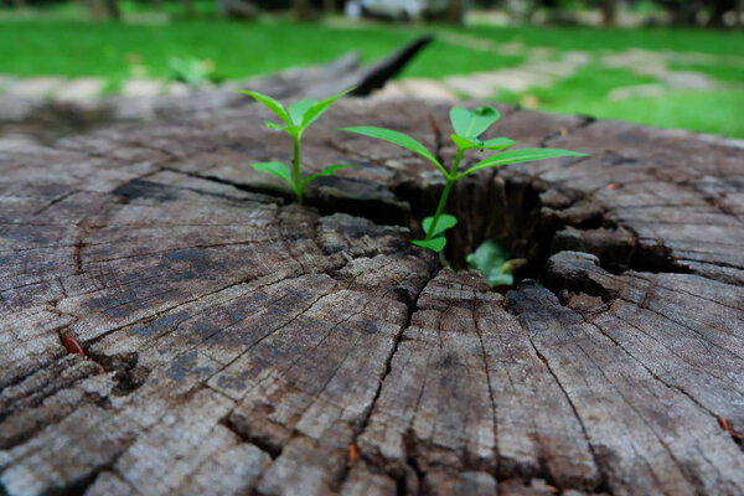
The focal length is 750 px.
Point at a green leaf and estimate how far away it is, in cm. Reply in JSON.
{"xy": [520, 158], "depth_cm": 23.7}
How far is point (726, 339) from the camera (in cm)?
20.8
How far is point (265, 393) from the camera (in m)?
0.184
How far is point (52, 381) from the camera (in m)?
0.185
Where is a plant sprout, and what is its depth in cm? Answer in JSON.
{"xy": [454, 174], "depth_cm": 24.1}
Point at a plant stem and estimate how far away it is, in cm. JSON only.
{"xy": [445, 194], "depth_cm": 24.5}
